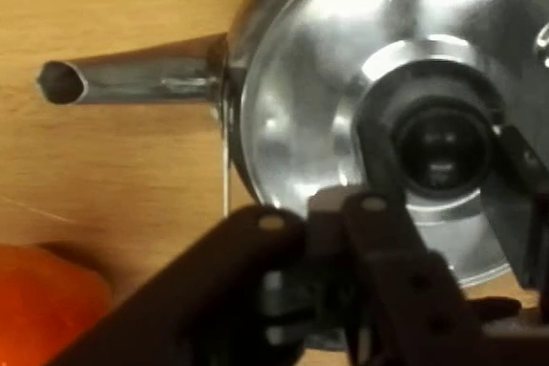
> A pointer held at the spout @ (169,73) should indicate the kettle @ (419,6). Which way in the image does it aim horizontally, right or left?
Right
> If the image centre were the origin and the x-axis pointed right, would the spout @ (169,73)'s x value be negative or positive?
Negative
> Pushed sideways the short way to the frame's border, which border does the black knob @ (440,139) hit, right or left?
Right
